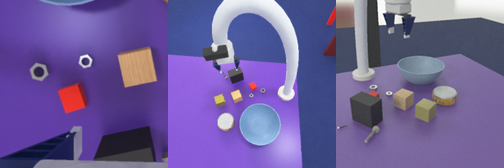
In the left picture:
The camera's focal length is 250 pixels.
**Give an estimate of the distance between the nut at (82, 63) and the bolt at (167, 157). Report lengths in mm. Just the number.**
199

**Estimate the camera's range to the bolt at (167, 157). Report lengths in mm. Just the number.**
388

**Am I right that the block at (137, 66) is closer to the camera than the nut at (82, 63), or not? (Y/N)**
Y

